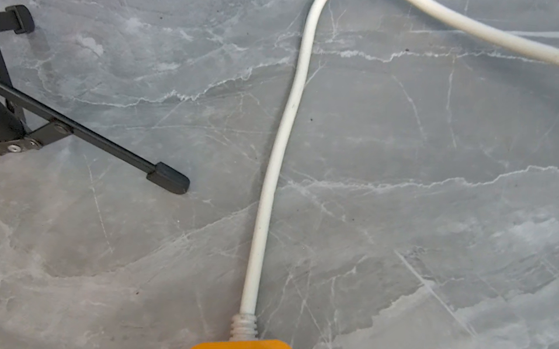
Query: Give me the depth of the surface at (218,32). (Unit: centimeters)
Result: 27.0 centimeters
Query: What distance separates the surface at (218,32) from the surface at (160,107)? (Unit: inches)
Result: 2.5 inches
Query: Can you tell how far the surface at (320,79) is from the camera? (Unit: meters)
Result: 0.253 meters
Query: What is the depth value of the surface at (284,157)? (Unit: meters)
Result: 0.224 meters
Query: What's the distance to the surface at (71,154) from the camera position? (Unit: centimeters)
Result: 23.3 centimeters
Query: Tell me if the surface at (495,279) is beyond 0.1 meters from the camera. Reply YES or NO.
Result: YES
